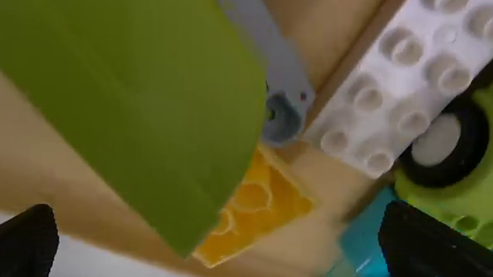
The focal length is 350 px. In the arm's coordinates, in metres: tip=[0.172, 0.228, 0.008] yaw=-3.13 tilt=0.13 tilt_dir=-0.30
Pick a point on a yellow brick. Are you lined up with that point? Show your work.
Yellow brick: at (254, 211)
Spot straight below the gripper: (231, 149)
Error right in the picture ≈ 0.010 m
Error up in the picture ≈ -0.013 m
Picture right, in the arm's axes = (cos(yaw), sin(yaw)) = (cos(-3.13), sin(-3.13)) = (-1.000, -0.012)
Picture up, in the arm's axes = (-sin(yaw), cos(yaw)) = (0.012, -1.000)
Move = error right × picture right + error up × picture up = 0.010 × (-1.000, -0.012) + (-0.013) × (0.012, -1.000) = (-0.010, 0.013) m
Goal = tip + move = (0.172, 0.228) + (-0.010, 0.013) = (0.162, 0.241) m
Length of the move = √((-0.010)² + 0.013²) = 0.016 m
Lined up (within 0.02 m)? 0.016 < 0.02, so yes
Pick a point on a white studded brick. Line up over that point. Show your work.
White studded brick: at (405, 48)
Spot straight below the gripper: (231, 149)
Error right in the picture ≈ 0.049 m
Error up in the picture ≈ 0.043 m
Picture right, in the arm's axes = (cos(yaw), sin(yaw)) = (cos(-3.13), sin(-3.13)) = (-1.000, -0.012)
Picture up, in the arm's axes = (-sin(yaw), cos(yaw)) = (0.012, -1.000)
Move = error right × picture right + error up × picture up = 0.049 × (-1.000, -0.012) + 0.043 × (0.012, -1.000) = (-0.048, -0.044) m
Goal = tip + move = (0.172, 0.228) + (-0.048, -0.044) = (0.124, 0.184) m
Length of the move = √((-0.048)² + (-0.044)²) = 0.065 m
Lined up before the move (within 0.02 m)? 0.065 ≥ 0.02, so no
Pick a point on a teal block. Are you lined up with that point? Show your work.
Teal block: at (360, 251)
Spot straight below the gripper: (231, 149)
Error right in the picture ≈ 0.050 m
Error up in the picture ≈ -0.035 m
Picture right, in the arm's axes = (cos(yaw), sin(yaw)) = (cos(-3.13), sin(-3.13)) = (-1.000, -0.012)
Picture up, in the arm's axes = (-sin(yaw), cos(yaw)) = (0.012, -1.000)
Move = error right × picture right + error up × picture up = 0.050 × (-1.000, -0.012) + (-0.035) × (0.012, -1.000) = (-0.050, 0.034) m
Goal = tip + move = (0.172, 0.228) + (-0.050, 0.034) = (0.122, 0.262) m
Length of the move = √((-0.050)² + 0.034²) = 0.060 m
Lined up (within 0.02 m)? 0.060 ≥ 0.02, so no
